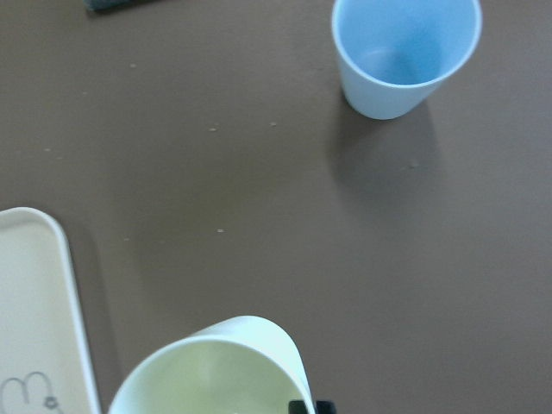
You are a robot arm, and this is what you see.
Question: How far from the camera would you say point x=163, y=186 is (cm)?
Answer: Its depth is about 30.2 cm.

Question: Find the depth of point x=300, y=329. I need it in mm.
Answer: I'd estimate 280 mm.

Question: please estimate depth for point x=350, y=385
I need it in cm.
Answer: Somewhere near 27.2 cm.

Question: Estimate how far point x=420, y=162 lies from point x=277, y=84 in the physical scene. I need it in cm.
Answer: That's roughly 12.0 cm.

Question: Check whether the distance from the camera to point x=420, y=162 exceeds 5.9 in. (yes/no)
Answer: yes

